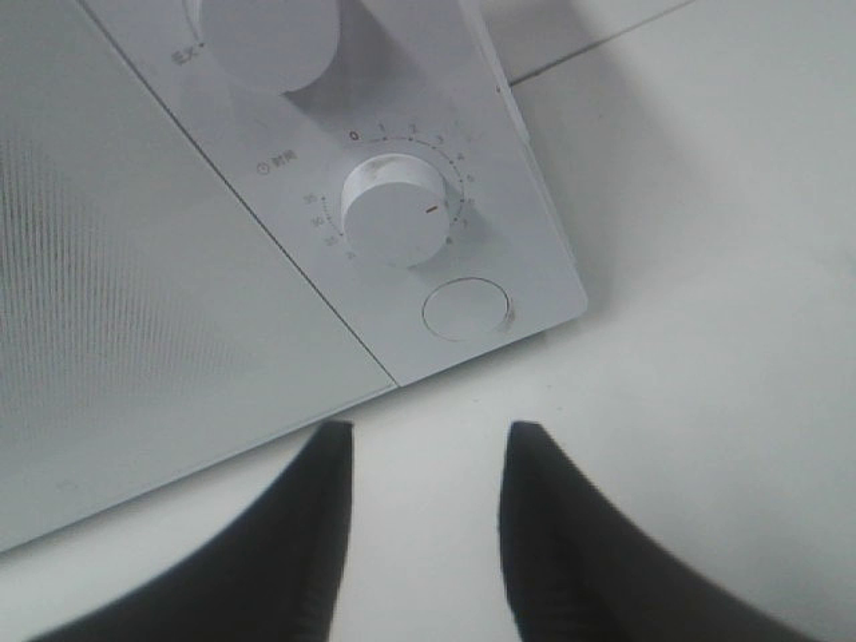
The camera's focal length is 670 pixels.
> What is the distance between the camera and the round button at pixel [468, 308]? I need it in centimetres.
Approximately 26.4cm.
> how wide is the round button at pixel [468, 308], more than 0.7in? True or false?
true
